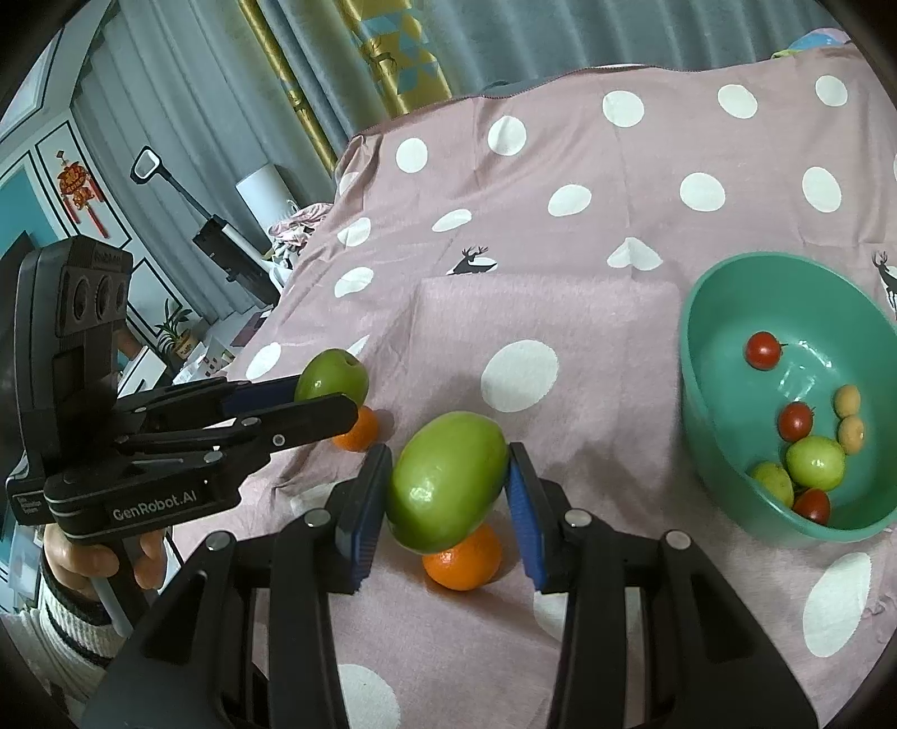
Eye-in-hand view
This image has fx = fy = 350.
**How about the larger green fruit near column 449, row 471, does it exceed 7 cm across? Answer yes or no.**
no

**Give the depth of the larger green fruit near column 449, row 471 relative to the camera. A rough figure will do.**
approx. 10 cm

